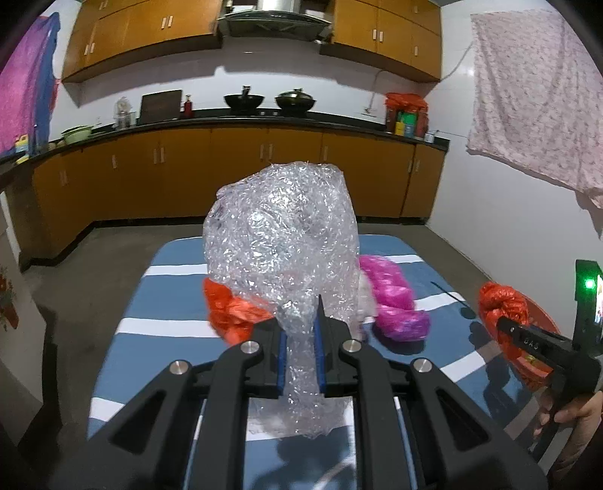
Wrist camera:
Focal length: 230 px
Which is closer to the camera if you compare the spot at x=233, y=365 and the spot at x=191, y=215?
Answer:
the spot at x=233, y=365
Let me know the depth of the spot at x=264, y=100.
Answer:
1734 mm
camera to the spot at x=435, y=183 longer than camera to the spot at x=329, y=234?
Answer:
yes
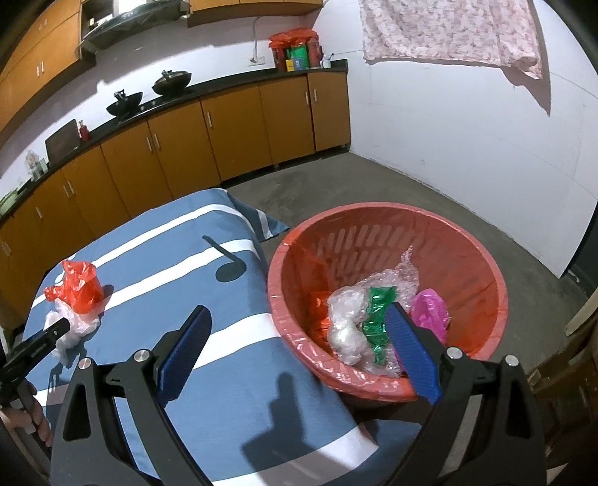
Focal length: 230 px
Which is closer to the camera if you compare the spot at x=102, y=207 and the spot at x=378, y=215?
Answer:
the spot at x=378, y=215
Let me know the depth of the spot at x=204, y=141.
Answer:
1386 mm
camera to the spot at x=487, y=180 longer than camera to the spot at x=302, y=45?
Answer:
no
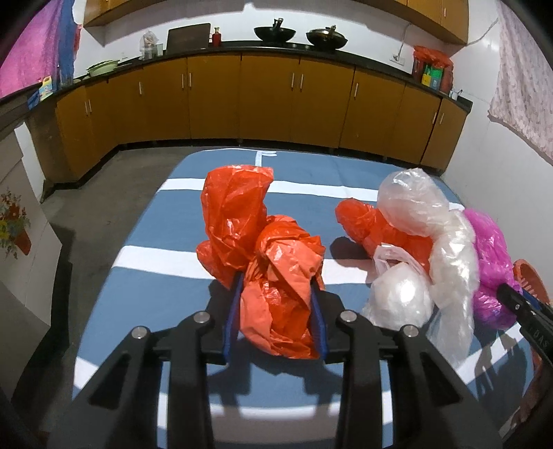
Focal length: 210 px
Which is closer to the camera if you compare the spot at x=432, y=301 and the spot at x=367, y=202?
Answer:
the spot at x=432, y=301
Let me know the depth of the spot at x=298, y=43.
Answer:
1224 mm
camera to the spot at x=341, y=252 longer than camera to the spot at x=246, y=251?
Answer:
yes
